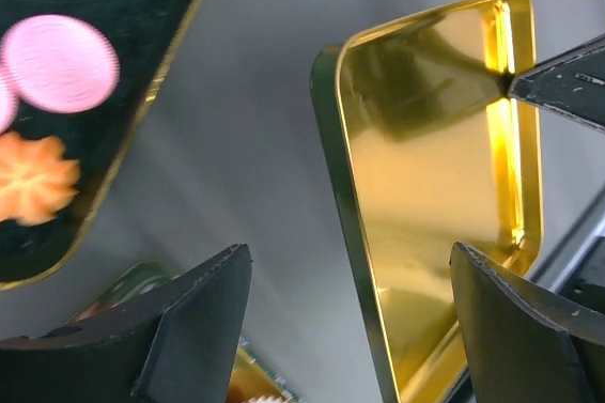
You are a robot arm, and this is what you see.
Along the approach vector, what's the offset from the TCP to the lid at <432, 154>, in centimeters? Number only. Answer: 7.6
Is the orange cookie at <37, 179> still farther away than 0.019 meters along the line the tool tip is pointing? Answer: yep
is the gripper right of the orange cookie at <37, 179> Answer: yep
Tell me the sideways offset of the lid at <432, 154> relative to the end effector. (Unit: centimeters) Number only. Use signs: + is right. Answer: 4.3
